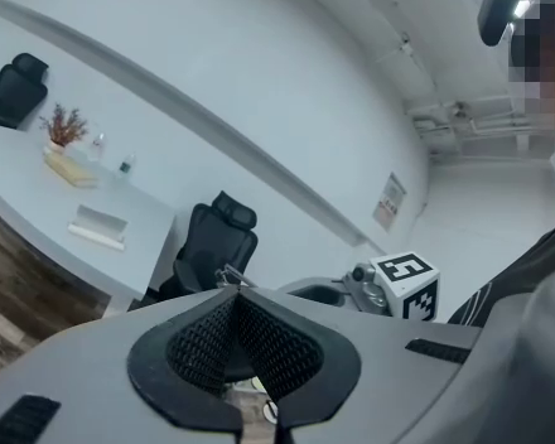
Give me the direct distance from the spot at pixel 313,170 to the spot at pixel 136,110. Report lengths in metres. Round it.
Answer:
1.4 m
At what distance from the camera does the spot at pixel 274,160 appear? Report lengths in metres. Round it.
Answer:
1.3 m
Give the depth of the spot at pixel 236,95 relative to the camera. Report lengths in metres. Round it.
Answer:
1.1 m
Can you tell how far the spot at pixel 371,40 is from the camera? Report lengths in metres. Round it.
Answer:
1.4 m
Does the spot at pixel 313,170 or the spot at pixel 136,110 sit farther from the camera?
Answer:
the spot at pixel 313,170
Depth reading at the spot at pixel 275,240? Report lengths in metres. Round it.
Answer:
1.7 m
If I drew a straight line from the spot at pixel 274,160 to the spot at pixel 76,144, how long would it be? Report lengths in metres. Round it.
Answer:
1.5 m
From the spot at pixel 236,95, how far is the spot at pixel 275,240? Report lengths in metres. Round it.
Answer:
1.2 m
